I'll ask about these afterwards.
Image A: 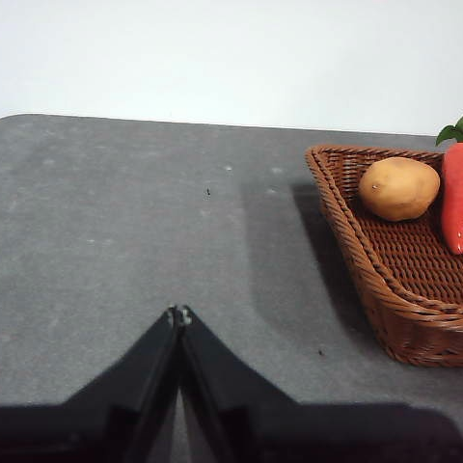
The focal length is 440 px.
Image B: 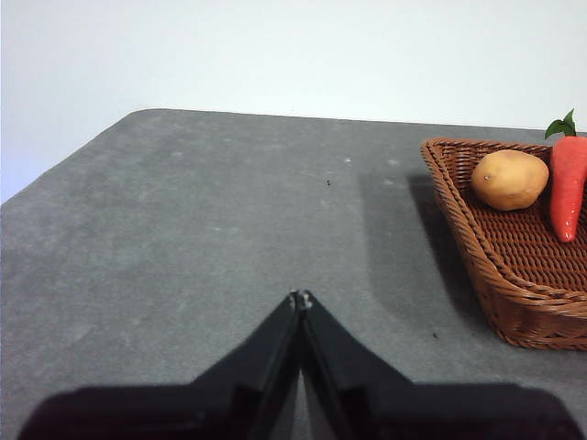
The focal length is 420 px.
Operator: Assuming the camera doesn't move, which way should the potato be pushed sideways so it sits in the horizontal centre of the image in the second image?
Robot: Left
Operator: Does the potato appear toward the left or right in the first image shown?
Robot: Right
